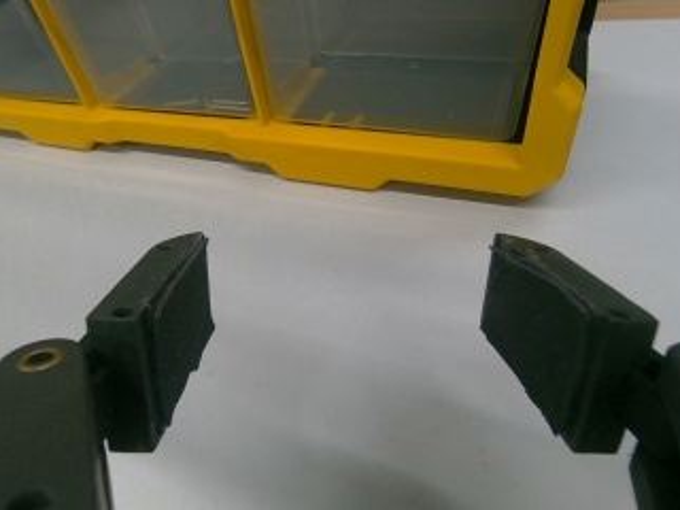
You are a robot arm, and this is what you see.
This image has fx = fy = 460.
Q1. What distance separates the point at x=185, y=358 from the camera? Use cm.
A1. About 8.2 cm from the camera.

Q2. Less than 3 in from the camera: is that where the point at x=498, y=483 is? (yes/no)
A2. no

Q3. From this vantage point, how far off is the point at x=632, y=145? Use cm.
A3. Looks like 22.4 cm.

